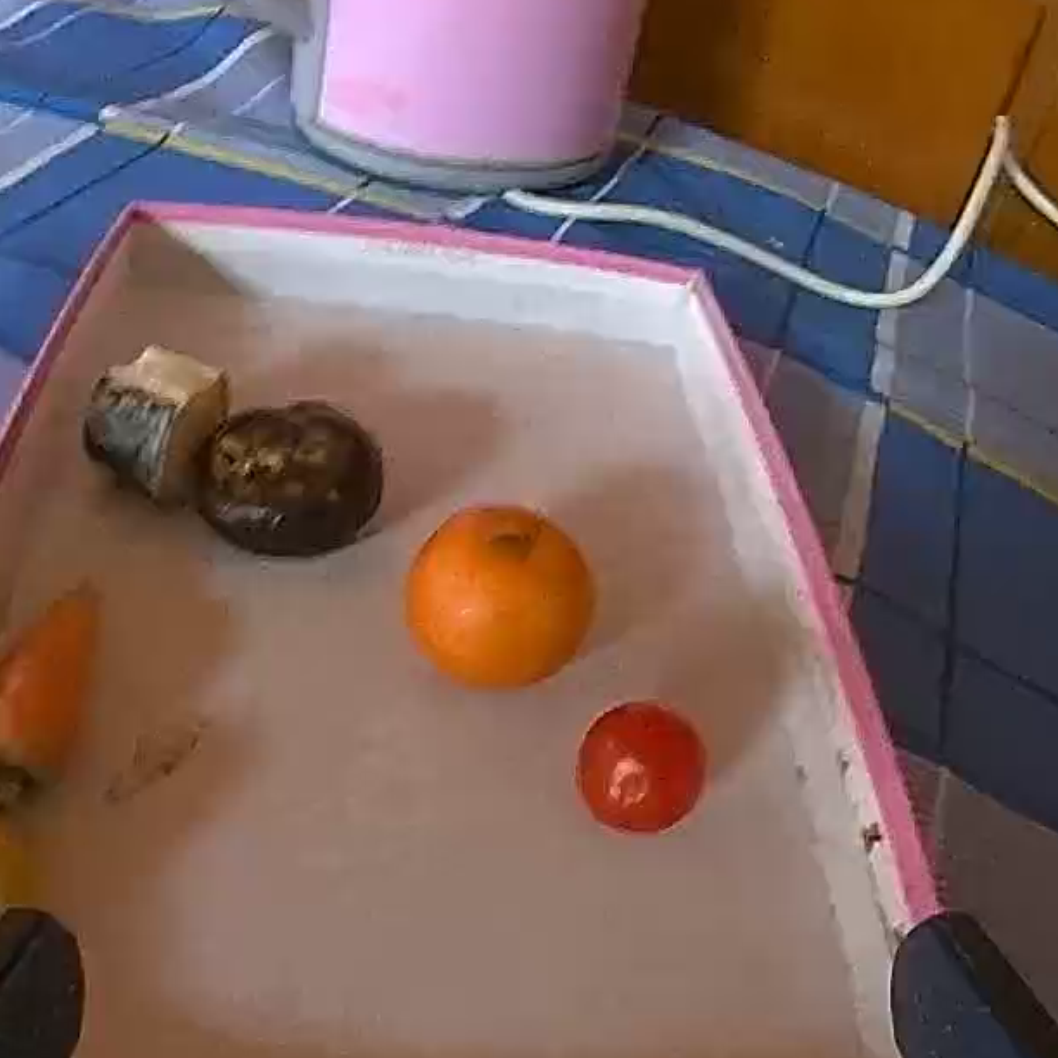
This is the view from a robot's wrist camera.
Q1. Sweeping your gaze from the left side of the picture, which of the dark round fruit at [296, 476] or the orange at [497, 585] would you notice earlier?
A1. the dark round fruit

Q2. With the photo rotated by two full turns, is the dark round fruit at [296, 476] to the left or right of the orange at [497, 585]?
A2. left

